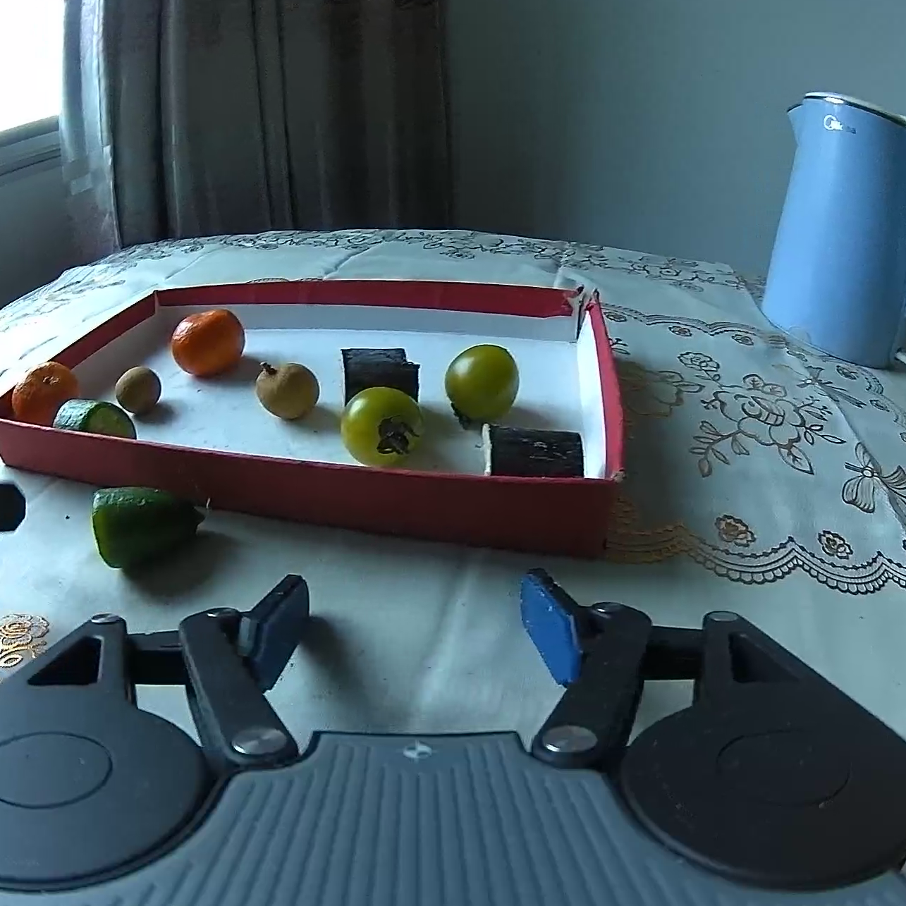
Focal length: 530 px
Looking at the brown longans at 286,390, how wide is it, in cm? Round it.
approx. 3 cm
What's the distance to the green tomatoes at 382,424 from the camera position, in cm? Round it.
approx. 21 cm
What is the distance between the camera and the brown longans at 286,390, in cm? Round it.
approx. 24 cm
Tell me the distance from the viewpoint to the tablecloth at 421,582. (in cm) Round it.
approx. 17 cm
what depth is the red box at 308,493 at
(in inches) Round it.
approx. 7 in
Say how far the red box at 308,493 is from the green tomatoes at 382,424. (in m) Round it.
approx. 0.04 m
